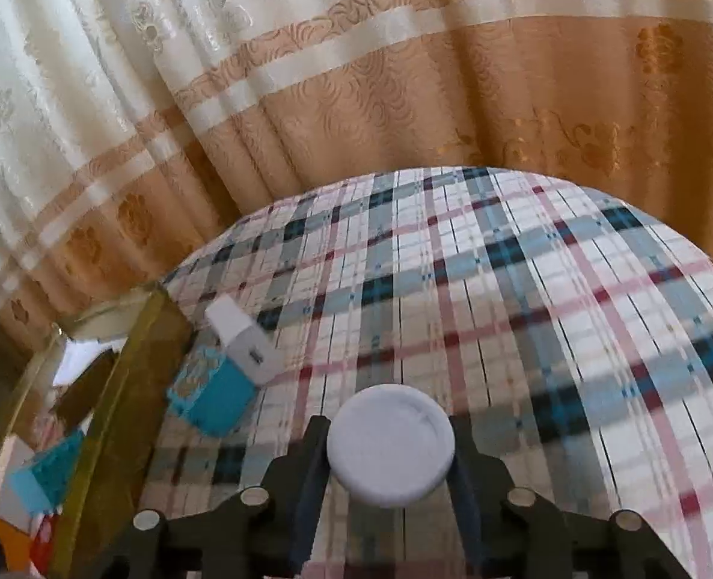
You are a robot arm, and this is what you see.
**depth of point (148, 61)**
0.333 metres

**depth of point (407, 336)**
0.192 metres

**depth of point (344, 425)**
0.095 metres

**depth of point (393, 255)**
0.249 metres

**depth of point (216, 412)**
0.183 metres

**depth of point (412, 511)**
0.122 metres

